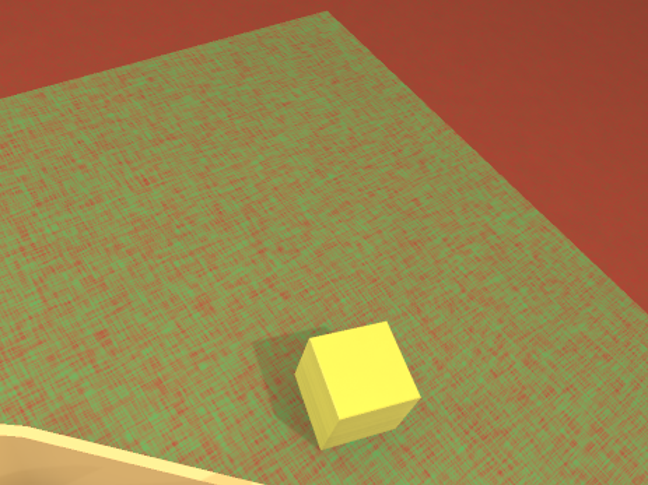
**distance camera pixel (x=602, y=340)
I need it in centimeters. Return JSON.**
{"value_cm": 42.9}

**camera to the block at pixel (x=354, y=385) distance pls
I need it in centimeters. Return JSON.**
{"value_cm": 32.0}

**From the camera, how far is pixel (x=393, y=464) (centimeters)? Return JSON.**
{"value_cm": 34.7}

**Estimate how far from the lens pixel (x=405, y=190) is. I need it in centimeters. Return JSON.**
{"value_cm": 47.3}

**From the camera, how far is pixel (x=196, y=387) (centimeters)? Return JSON.**
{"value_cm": 34.9}

**For this photo, is pixel (x=247, y=449) or pixel (x=571, y=232) closer to the camera? Return JSON.**
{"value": "pixel (x=247, y=449)"}

**What's the depth to pixel (x=353, y=400) (centimeters)? Return JSON.**
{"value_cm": 31.4}

